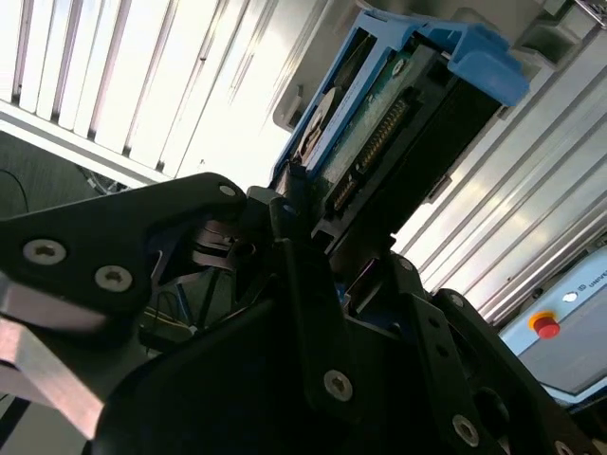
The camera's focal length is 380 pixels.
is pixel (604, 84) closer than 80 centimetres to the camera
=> yep
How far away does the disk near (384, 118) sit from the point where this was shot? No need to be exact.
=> approx. 11 centimetres
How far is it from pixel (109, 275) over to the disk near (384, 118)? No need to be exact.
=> approx. 8 centimetres
